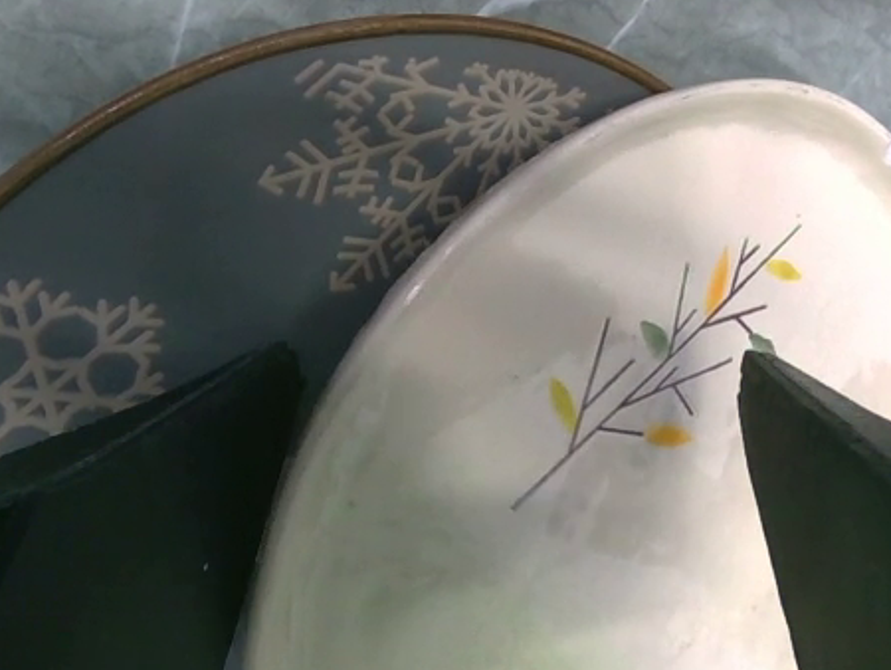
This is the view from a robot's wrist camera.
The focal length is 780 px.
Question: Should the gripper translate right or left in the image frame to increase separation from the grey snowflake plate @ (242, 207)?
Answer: right

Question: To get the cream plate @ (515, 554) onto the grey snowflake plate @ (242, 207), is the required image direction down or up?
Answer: up

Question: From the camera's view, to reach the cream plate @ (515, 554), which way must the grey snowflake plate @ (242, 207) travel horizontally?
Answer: right

